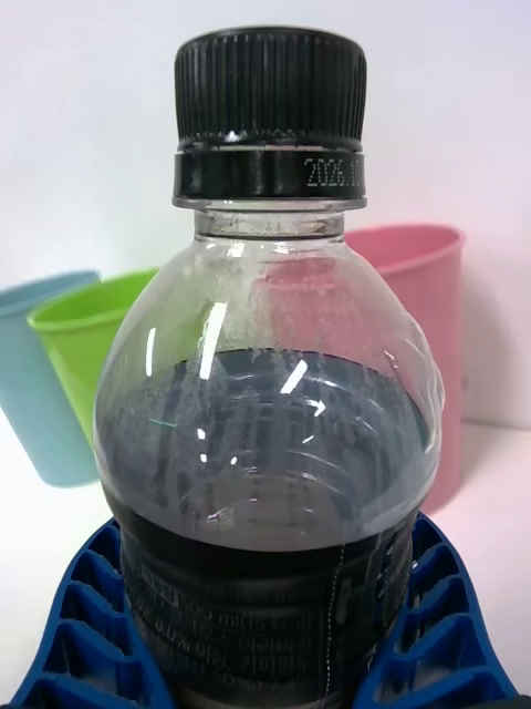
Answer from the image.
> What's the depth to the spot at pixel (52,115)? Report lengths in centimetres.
I'd say 57.7 centimeters.
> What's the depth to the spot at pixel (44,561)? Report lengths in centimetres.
I'd say 43.1 centimeters.
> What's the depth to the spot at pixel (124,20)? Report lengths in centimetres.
I'd say 46.8 centimeters.
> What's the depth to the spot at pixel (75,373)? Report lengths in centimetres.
I'd say 34.9 centimeters.
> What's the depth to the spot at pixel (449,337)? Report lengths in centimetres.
I'd say 32.2 centimeters.
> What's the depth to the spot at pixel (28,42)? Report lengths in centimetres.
I'd say 54.2 centimeters.
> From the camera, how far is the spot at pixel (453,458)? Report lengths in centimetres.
Its depth is about 37.1 centimeters.
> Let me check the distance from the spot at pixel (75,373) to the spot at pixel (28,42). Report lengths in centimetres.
Looks like 47.6 centimeters.
